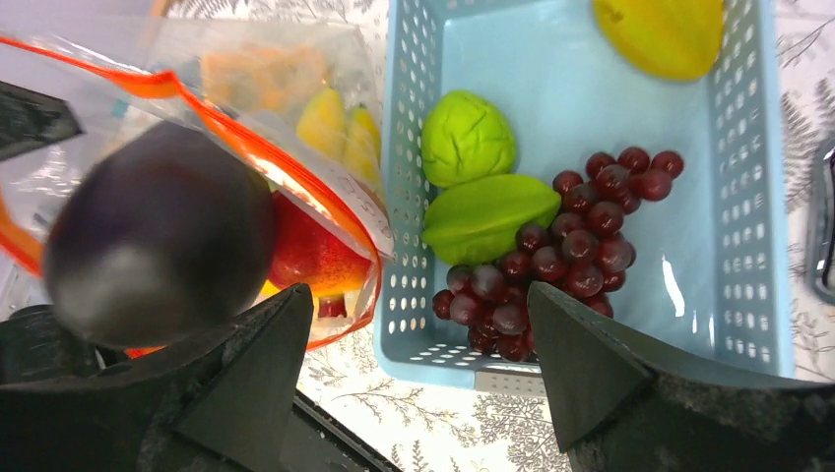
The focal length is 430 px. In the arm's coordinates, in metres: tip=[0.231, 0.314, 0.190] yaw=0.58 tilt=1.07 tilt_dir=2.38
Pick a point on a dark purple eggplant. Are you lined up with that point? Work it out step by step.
Dark purple eggplant: pixel (158, 250)
Spot straight below the gripper: (496, 298)
Gap right in the picture ≈ -0.072 m
Gap up in the picture ≈ 0.014 m
Picture right, in the arm's axes = (cos(yaw), sin(yaw)) = (cos(0.58), sin(0.58)) = (0.836, 0.548)
Picture up, in the arm's axes = (-sin(yaw), cos(yaw)) = (-0.548, 0.836)
Move = gap right × picture right + gap up × picture up = -0.072 × (0.836, 0.548) + 0.014 × (-0.548, 0.836) = (-0.068, -0.028) m
New position = tip + move = (0.231, 0.314) + (-0.068, -0.028) = (0.163, 0.286) m
Distance to move = √((-0.068)² + (-0.028)²) = 0.074 m
Lined up (within 0.02 m)? 0.074 ≥ 0.02, so no
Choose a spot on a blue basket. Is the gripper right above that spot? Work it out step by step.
Blue basket: pixel (520, 51)
Spot straight below the gripper: (496, 298)
Gap right in the picture ≈ 0.012 m
Gap up in the picture ≈ 0.194 m
Picture right, in the arm's axes = (cos(yaw), sin(yaw)) = (cos(0.58), sin(0.58)) = (0.836, 0.548)
Picture up, in the arm's axes = (-sin(yaw), cos(yaw)) = (-0.548, 0.836)
Move = gap right × picture right + gap up × picture up = 0.012 × (0.836, 0.548) + 0.194 × (-0.548, 0.836) = (-0.096, 0.169) m
New position = tip + move = (0.231, 0.314) + (-0.096, 0.169) = (0.135, 0.483) m
Distance to move = √((-0.096)² + 0.169²) = 0.194 m
Lined up (within 0.02 m)? 0.194 ≥ 0.02, so no
